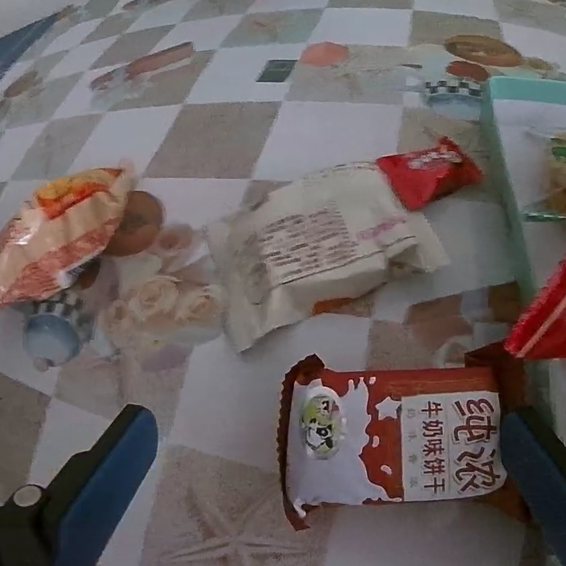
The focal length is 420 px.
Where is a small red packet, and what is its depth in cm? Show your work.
Position in the image: (429, 170)
Opposite edges: (420, 149), (442, 197)
Size in pixels = √((442 − 420)² + (197 − 149)²) = 53 px
True size ≈ 2.2 cm
Distance = focal length × true size / size in pixels = 420 × 2.2 / 53 = 17.4 cm
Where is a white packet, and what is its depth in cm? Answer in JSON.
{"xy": [325, 251], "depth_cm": 14.9}
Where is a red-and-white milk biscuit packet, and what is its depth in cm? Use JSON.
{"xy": [392, 439], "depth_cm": 11.1}
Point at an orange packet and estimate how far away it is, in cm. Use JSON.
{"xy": [62, 237], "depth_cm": 16.2}
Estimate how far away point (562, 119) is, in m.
0.18
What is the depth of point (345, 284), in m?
0.15
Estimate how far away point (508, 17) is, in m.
0.25
